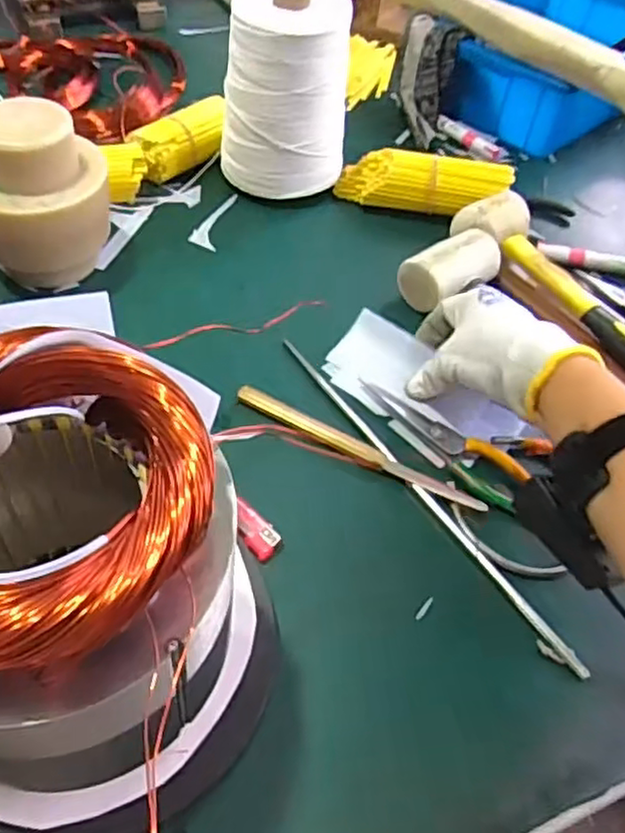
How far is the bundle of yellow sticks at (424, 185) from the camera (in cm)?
63.5
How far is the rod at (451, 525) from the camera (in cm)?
46.2
